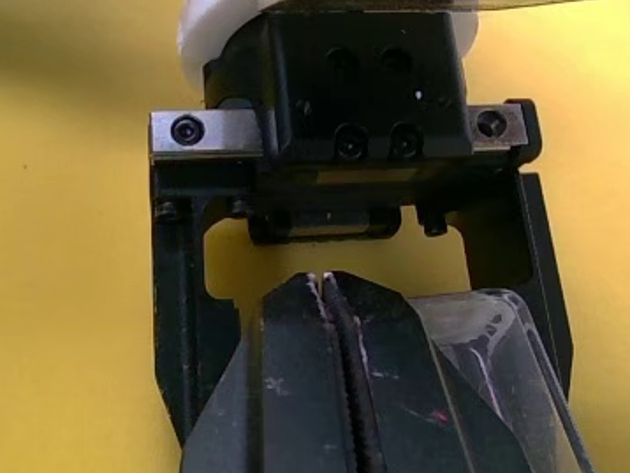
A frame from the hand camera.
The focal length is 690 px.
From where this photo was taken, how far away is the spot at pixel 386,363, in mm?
Around 72 mm.
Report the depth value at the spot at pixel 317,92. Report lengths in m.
The spot at pixel 317,92 sits about 0.114 m away.
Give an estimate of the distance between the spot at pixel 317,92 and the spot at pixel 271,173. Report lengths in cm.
They're about 1.5 cm apart.
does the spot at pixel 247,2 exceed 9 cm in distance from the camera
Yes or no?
Yes
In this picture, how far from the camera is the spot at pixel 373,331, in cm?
Roughly 7.9 cm.
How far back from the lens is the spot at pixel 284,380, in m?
Looks like 0.069 m.
